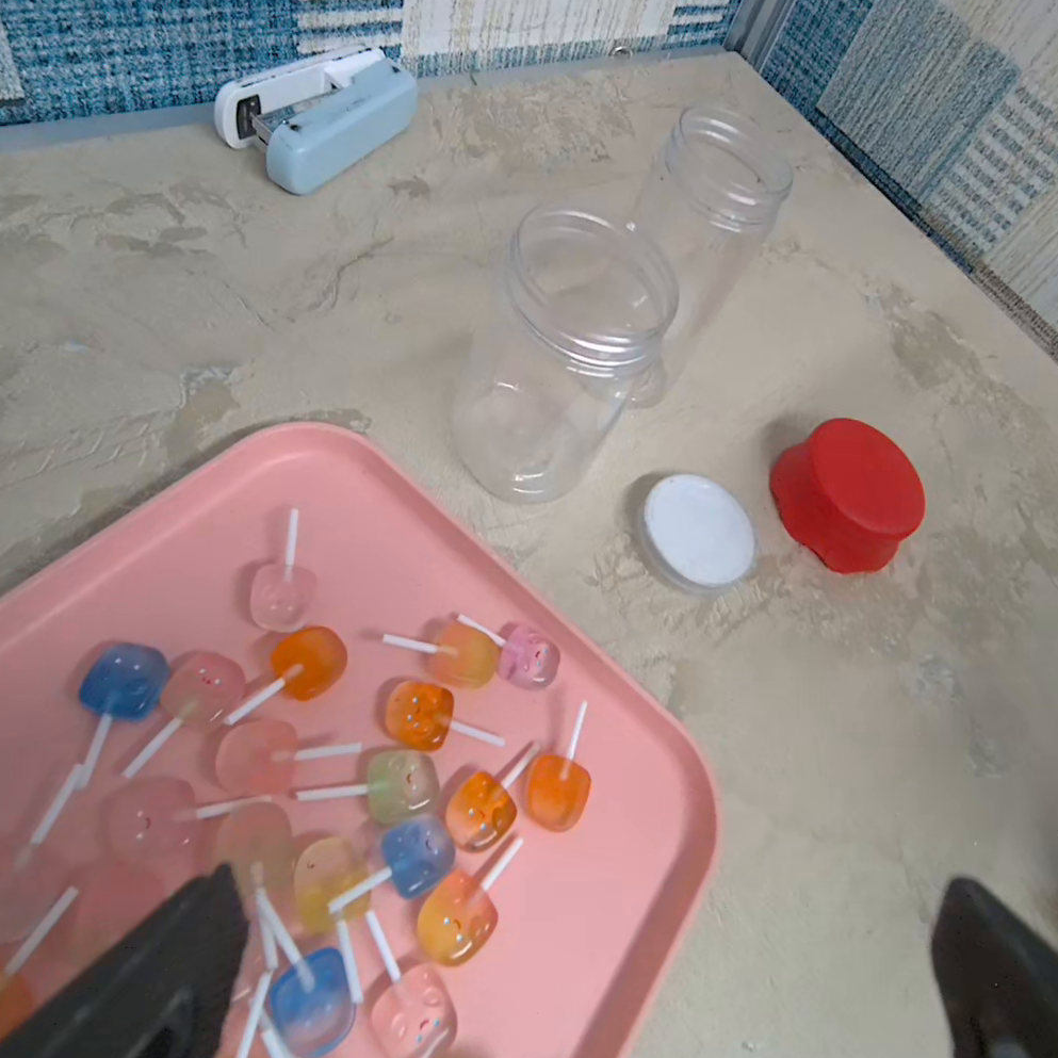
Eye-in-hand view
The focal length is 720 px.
- Which side of the image would the pink tray at [629, 890] move toward on its way to the red lid at [847, 490], the left or the right?
= right
- From this view, does the white lid at [698, 533] appear narrower than 38 mm?
= No
- Is the red lid at [847, 490] narrow enough for the fingers, given they open to 30 mm?
= No
- Should the white lid at [698, 533] be slid right or left to be centred horizontally, assuming the camera doesn't move?
= left
- If you start at the pink tray at [629, 890] and move toward the white lid at [698, 533] in the picture, do you go down or up?
= up
- Image-space vertical direction needed to move the red lid at [847, 490] onto the pink tray at [629, 890]: up or down?
= down
